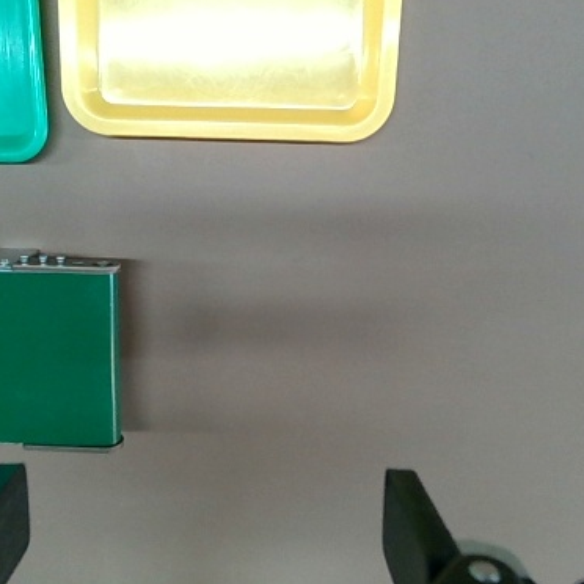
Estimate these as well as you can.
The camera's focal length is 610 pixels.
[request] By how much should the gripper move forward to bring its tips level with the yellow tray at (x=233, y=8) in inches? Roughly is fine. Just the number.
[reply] 14
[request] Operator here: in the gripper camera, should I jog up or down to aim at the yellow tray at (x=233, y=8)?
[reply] up
